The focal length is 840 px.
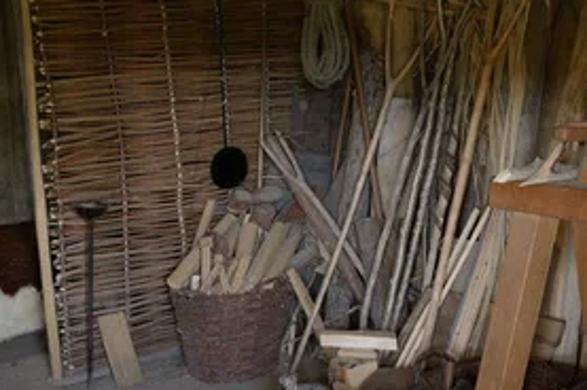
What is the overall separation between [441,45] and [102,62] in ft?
5.35

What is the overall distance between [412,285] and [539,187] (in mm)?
1714

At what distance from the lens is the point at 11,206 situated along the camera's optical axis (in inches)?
221

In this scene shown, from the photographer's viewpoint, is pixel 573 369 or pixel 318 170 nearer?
pixel 573 369

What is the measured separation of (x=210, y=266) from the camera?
169 inches

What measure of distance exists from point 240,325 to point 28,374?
119cm

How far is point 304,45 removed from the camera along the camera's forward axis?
435 cm

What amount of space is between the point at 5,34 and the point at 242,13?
6.01 feet

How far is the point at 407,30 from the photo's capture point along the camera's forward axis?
403 centimetres

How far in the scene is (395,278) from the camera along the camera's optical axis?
3.80 meters

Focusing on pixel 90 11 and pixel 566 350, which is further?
pixel 90 11

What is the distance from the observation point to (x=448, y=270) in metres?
3.51

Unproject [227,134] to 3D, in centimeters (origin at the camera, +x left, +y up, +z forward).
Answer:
(36, 32, 457)

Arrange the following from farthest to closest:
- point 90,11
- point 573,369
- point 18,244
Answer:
point 18,244 > point 90,11 > point 573,369

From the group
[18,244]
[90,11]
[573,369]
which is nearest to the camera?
[573,369]

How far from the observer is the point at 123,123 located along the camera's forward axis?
4.26 meters

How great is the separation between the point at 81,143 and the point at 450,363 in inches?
83.1

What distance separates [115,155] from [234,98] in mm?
724

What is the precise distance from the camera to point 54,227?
415 centimetres

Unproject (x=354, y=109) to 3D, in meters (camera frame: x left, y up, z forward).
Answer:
(-0.31, 0.44, 4.39)

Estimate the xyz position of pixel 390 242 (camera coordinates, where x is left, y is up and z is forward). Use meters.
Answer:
(-0.46, -0.23, 4.03)

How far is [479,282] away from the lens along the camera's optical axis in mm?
3355

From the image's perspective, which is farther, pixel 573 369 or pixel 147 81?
pixel 147 81
